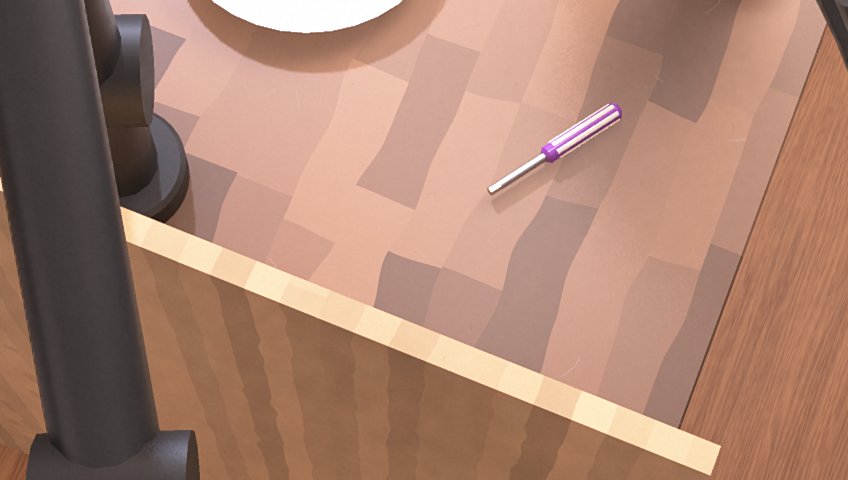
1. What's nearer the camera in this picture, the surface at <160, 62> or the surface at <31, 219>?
The surface at <31, 219>.
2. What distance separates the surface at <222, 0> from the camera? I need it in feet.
~4.6 ft.
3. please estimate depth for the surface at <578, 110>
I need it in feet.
~4.6 ft.
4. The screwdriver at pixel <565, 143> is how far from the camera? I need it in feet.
~4.5 ft.
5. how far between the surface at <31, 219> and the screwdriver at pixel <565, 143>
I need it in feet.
~1.9 ft.
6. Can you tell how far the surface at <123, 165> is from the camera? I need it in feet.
~4.2 ft.
